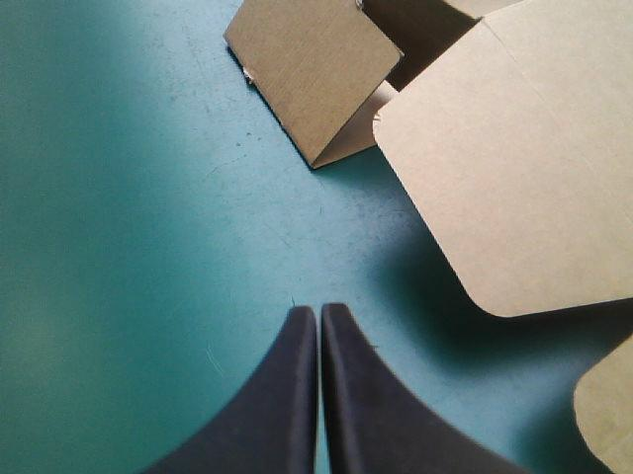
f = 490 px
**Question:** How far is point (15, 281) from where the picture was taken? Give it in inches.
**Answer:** 12.1 in

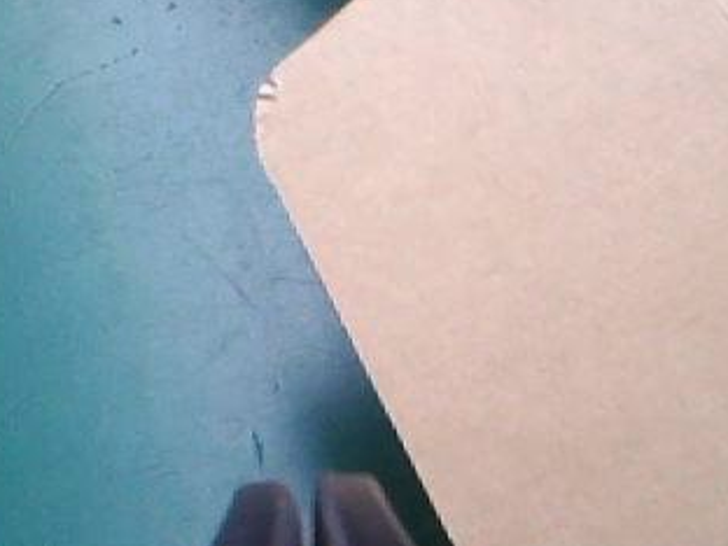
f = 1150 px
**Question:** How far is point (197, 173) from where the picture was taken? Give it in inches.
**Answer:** 12.3 in

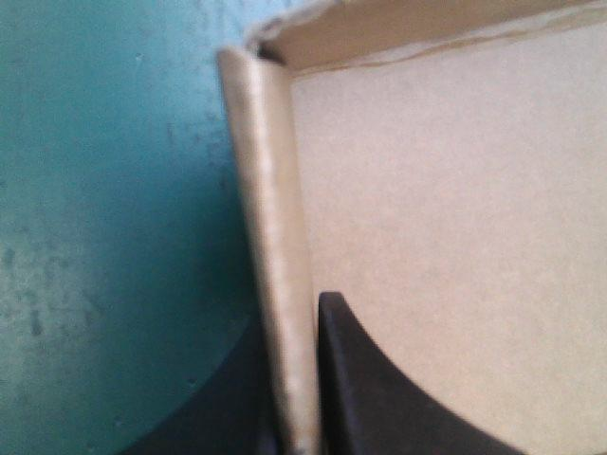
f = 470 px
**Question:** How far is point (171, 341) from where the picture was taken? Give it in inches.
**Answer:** 7.1 in

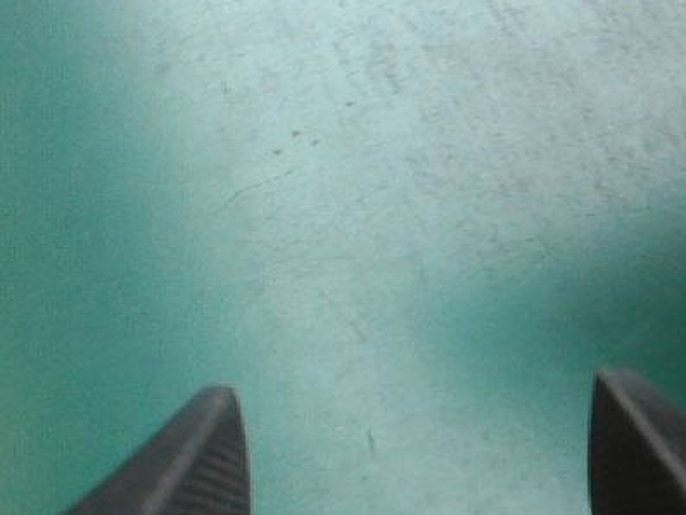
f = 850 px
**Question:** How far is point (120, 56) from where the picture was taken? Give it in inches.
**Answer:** 16.5 in

